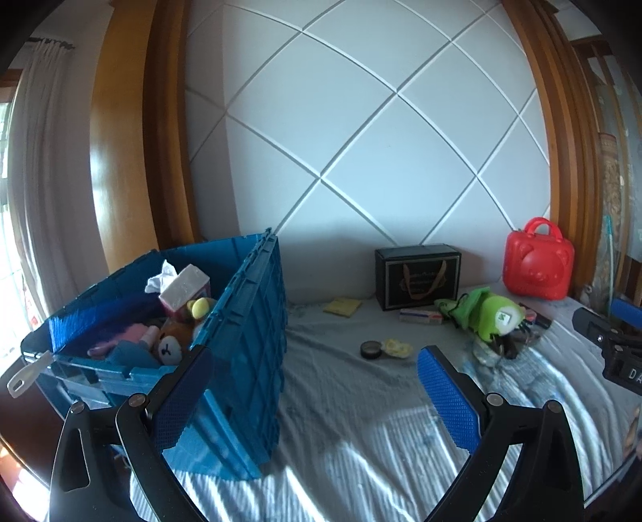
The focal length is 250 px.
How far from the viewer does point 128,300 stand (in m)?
0.35

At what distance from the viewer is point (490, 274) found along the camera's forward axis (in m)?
0.87

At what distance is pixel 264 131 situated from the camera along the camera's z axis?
0.71 metres

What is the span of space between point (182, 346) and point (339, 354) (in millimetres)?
400

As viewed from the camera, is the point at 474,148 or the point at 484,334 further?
the point at 474,148

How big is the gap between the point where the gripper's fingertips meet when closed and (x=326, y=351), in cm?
52.6

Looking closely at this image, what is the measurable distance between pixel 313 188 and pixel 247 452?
0.74 m

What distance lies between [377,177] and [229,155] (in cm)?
50.4

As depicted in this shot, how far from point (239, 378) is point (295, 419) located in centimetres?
28.3

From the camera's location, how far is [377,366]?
54.9 cm

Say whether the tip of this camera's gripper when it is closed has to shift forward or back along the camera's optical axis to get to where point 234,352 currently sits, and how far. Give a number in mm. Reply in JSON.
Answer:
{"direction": "forward", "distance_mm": 83}

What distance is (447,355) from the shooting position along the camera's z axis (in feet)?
1.76

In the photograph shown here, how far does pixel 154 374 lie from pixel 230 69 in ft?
3.10

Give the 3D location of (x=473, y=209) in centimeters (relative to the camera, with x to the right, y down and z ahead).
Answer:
(59.7, -24.9, 78.5)

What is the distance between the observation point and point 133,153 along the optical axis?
0.57 meters

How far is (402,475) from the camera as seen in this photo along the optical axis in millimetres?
282

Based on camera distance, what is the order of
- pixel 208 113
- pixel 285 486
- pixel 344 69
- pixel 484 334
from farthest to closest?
1. pixel 208 113
2. pixel 344 69
3. pixel 484 334
4. pixel 285 486

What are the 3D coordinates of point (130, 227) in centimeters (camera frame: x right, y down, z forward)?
(-63.6, -16.3, 65.8)

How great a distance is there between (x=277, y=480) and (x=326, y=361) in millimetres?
330

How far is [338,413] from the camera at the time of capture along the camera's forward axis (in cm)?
43.4

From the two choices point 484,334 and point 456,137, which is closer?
point 484,334

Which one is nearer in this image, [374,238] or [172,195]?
[172,195]

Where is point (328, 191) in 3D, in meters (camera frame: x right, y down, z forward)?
(0.038, -0.273, 0.782)

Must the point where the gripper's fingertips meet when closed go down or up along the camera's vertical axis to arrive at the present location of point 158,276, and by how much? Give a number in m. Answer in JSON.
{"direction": "up", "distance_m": 0.031}

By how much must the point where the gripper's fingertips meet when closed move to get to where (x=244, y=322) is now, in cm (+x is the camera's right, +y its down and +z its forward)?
(-7.8, 1.7, 12.9)

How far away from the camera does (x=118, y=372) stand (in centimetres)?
15.8

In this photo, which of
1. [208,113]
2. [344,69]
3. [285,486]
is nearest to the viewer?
[285,486]
